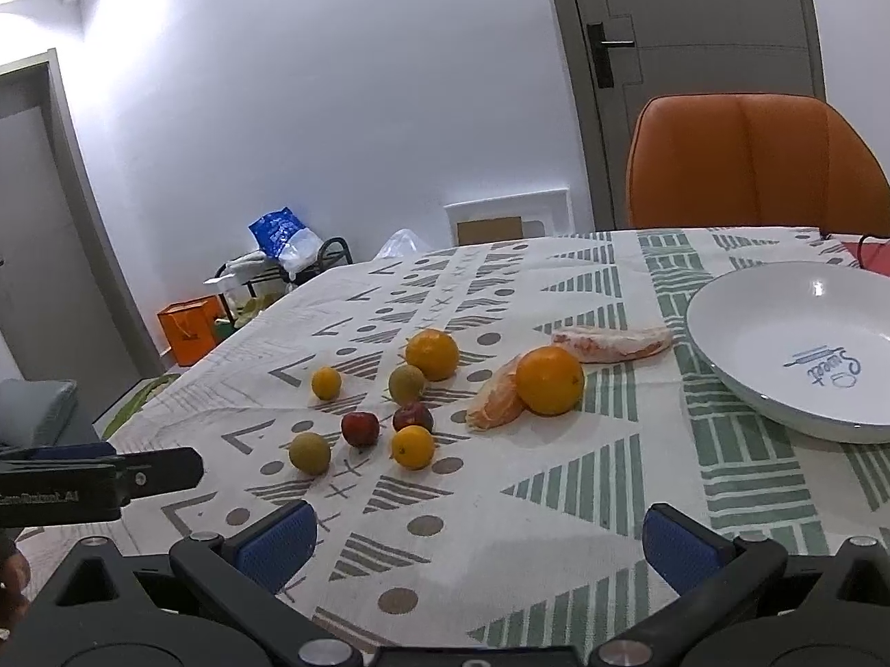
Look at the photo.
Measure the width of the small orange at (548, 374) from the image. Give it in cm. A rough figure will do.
4 cm
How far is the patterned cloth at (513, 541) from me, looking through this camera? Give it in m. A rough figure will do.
0.23 m
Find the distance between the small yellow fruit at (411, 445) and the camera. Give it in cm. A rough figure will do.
29 cm
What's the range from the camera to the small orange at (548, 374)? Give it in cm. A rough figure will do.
30 cm
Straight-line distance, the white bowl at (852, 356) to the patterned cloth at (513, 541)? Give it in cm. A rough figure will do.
26 cm
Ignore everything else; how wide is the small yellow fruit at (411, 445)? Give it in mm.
25 mm
